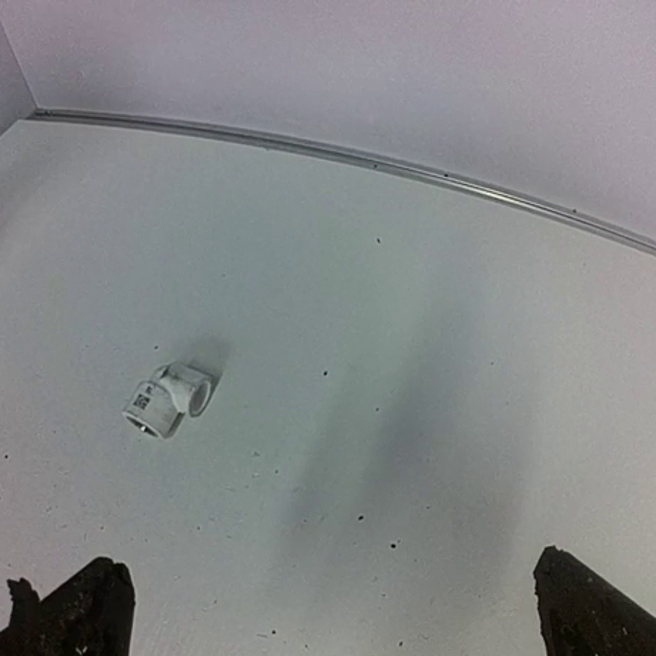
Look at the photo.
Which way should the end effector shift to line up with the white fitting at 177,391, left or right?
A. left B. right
A. left
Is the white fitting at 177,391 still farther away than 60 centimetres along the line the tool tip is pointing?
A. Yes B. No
B. No
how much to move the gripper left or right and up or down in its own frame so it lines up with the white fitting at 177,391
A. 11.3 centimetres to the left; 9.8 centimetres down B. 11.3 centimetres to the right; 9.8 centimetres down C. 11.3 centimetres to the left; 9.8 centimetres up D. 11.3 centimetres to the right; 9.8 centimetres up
A. 11.3 centimetres to the left; 9.8 centimetres down
